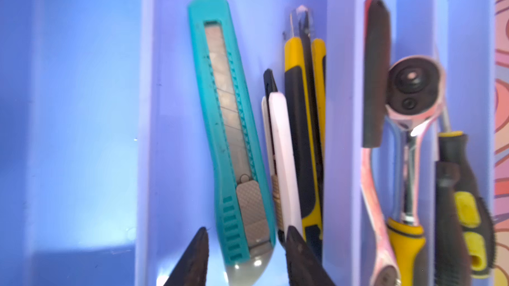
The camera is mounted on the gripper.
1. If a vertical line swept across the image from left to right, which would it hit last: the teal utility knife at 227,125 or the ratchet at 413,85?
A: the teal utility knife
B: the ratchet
B
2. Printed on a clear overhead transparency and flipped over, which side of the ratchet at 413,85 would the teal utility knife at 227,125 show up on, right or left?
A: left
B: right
B
